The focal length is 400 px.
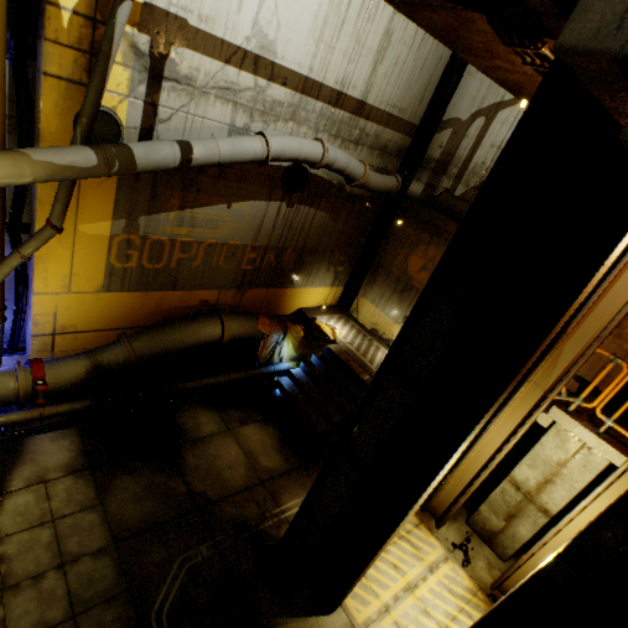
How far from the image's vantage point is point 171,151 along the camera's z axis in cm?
650

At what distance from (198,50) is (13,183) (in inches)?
158

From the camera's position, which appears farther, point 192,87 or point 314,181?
point 314,181

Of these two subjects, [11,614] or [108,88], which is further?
[108,88]

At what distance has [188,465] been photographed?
7963 millimetres

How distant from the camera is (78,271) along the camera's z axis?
25.7 ft

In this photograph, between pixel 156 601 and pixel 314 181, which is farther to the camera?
pixel 314 181

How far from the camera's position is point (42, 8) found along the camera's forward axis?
5413 millimetres

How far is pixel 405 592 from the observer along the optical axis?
7.58 m

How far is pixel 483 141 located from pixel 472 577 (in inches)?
400

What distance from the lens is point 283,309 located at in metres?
12.7

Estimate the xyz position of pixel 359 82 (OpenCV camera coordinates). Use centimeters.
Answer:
(105, -557, 955)

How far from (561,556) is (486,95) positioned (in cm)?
1042

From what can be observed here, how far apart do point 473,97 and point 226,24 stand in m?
6.90

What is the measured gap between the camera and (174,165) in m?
6.64

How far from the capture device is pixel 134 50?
20.8ft

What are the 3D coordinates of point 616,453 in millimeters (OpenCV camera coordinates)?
(5268, 2450, 7507)

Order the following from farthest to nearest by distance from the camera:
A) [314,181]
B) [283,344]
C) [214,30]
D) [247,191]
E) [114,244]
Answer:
[283,344]
[314,181]
[247,191]
[114,244]
[214,30]

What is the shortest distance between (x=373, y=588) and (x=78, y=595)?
4.92 metres

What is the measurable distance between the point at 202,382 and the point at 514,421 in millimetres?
6853

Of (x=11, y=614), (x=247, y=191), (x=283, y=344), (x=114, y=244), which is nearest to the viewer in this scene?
(x=11, y=614)

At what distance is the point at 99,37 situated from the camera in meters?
5.95

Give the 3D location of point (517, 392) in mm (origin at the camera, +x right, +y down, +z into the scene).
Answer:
(3740, 1441, 7774)
